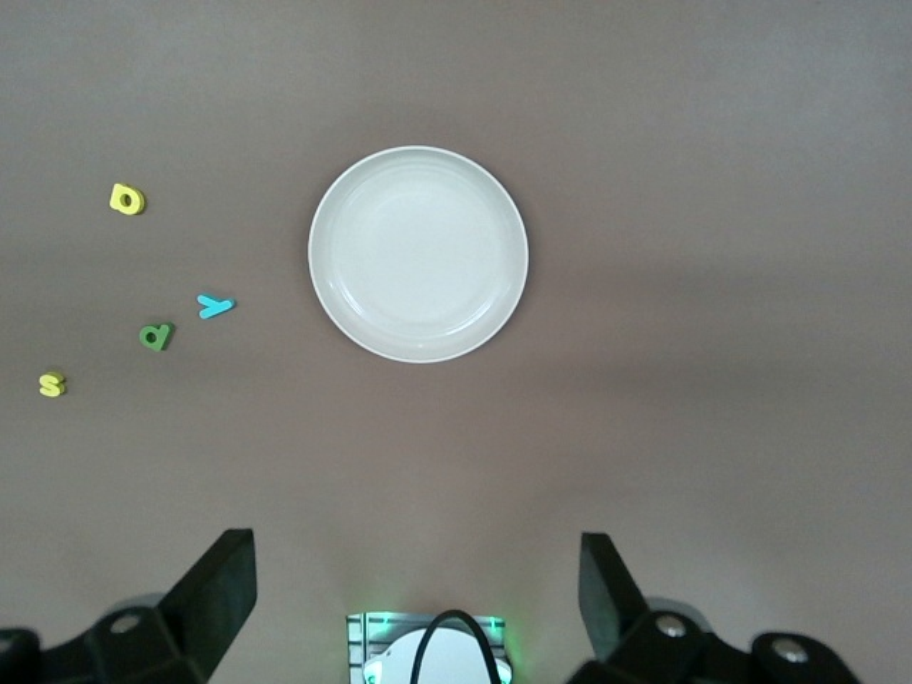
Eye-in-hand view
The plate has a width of 8 inches.
